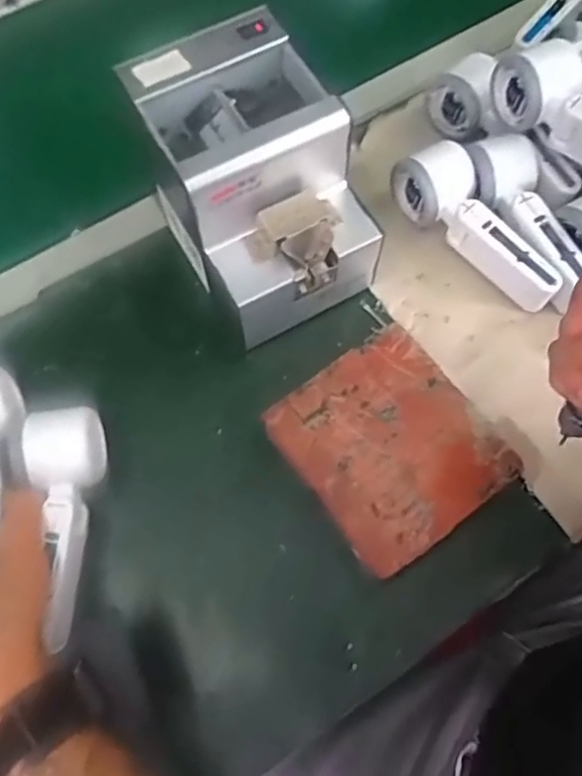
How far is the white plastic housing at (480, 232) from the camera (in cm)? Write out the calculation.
Opposite edges: (414, 154), (534, 312)
Real size ≈ 16.6 cm
Size in pixels = √((534 − 414)² + (312 − 154)²) = 198 px
Focal length ≈ 610 px
Distance from the camera = focal length × real size / size in pixels = 610 × 16.6 / 198 = 51.1 cm
